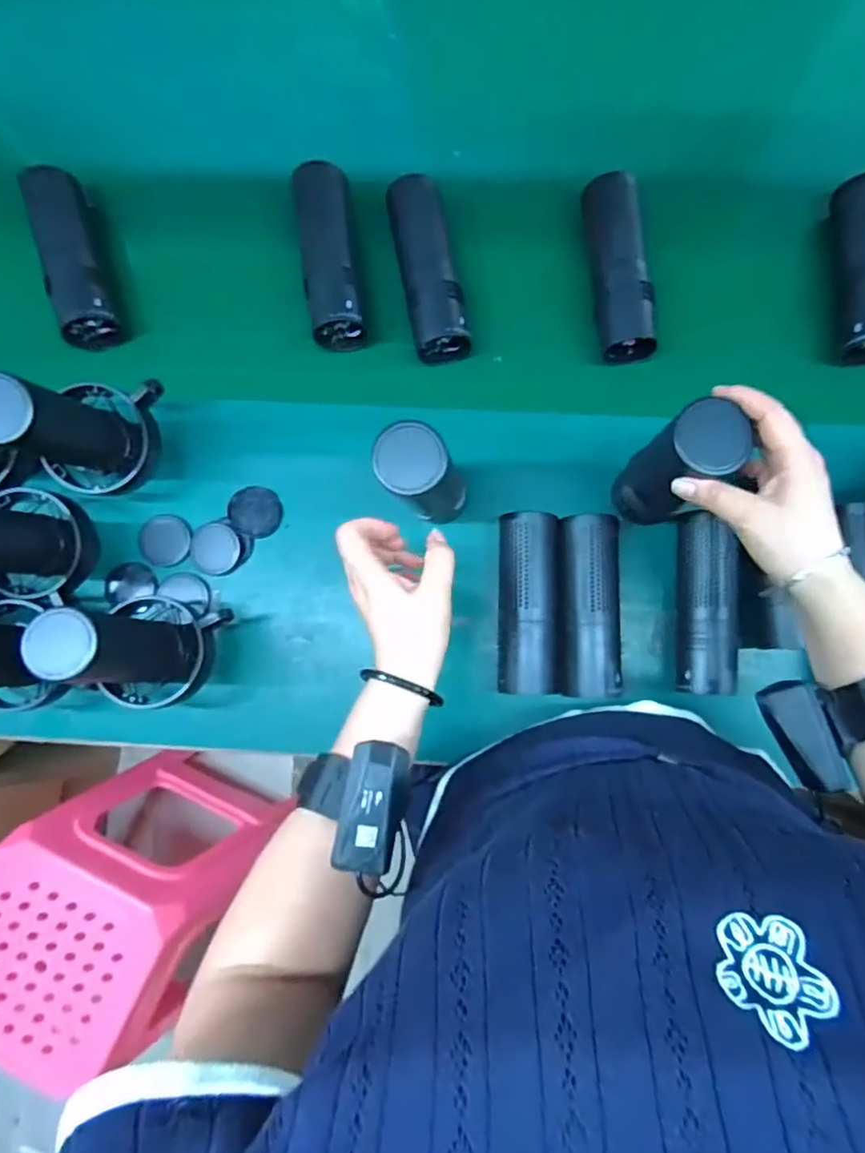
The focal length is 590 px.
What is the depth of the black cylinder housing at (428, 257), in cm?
56.9
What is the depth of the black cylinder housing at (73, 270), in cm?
58.6
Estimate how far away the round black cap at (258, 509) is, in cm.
58.3
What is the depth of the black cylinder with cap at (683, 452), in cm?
46.0
